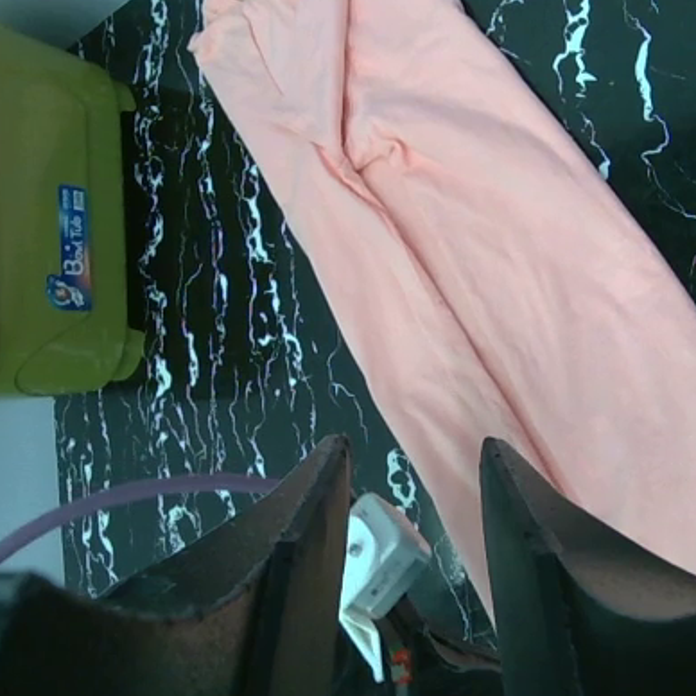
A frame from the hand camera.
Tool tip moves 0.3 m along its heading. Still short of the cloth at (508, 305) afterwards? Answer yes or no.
no
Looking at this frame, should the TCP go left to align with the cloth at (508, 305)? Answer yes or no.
no
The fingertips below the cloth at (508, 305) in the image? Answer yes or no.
yes
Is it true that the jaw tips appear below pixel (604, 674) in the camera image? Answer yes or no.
no
